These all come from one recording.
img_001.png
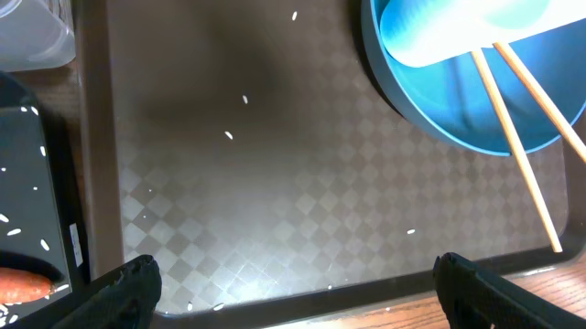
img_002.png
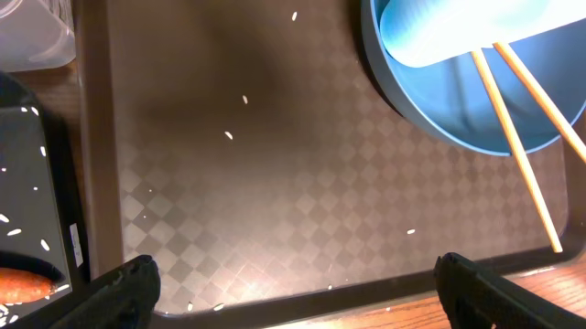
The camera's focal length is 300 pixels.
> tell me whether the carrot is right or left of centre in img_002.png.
Left.
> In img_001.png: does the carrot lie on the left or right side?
Left.
